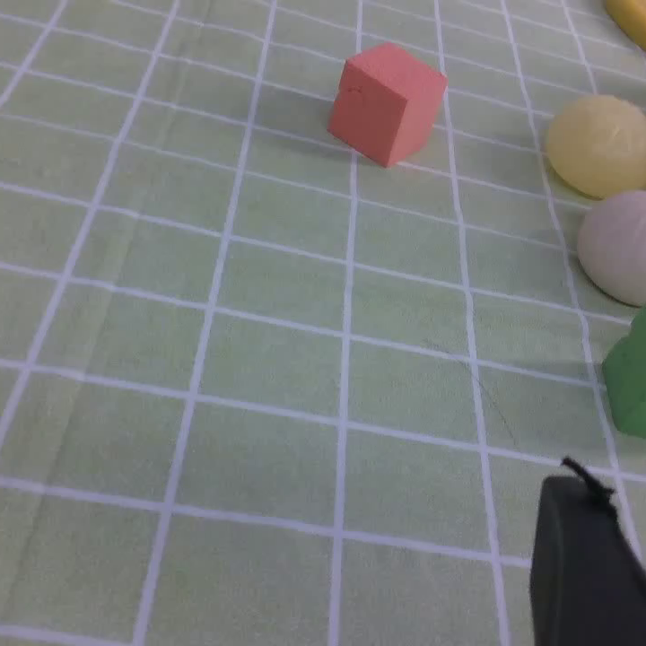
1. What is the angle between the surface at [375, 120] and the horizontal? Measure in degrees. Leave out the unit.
89
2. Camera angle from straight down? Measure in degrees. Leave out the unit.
46
